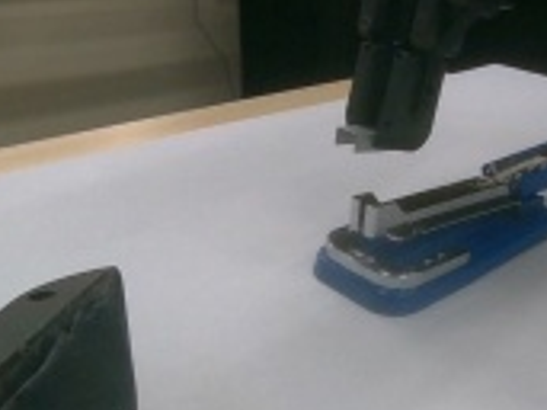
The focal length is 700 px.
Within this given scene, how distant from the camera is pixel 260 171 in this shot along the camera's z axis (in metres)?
0.422

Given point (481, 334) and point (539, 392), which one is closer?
point (539, 392)

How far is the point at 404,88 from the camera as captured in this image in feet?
0.932

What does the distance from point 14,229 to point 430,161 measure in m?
0.243

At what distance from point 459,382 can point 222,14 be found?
171.4 centimetres

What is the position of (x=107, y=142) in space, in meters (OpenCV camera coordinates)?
(-0.106, -0.040, 0.481)

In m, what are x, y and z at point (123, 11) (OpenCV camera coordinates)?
(-0.334, -0.441, 1.694)

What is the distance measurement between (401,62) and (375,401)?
0.137m

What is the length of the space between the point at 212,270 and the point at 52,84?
1.435 metres

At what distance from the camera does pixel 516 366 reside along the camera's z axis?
24.9cm

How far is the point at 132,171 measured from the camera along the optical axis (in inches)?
16.42

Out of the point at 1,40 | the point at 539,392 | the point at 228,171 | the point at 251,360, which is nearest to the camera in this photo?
the point at 539,392

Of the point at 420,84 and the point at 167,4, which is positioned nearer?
the point at 420,84

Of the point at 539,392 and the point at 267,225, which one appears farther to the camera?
the point at 267,225

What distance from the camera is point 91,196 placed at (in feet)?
1.265

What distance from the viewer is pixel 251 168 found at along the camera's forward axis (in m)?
0.426

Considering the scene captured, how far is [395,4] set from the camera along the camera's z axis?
288 mm

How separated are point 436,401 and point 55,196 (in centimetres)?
23.9

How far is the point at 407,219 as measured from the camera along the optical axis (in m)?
0.298

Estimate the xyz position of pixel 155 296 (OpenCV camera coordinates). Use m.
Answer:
(-0.048, 0.038, 0.297)

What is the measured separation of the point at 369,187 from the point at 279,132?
0.106 m

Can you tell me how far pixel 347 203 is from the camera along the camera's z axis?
0.382 m

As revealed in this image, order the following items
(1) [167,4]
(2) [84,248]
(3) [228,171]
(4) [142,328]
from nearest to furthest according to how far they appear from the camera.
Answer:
1. (4) [142,328]
2. (2) [84,248]
3. (3) [228,171]
4. (1) [167,4]
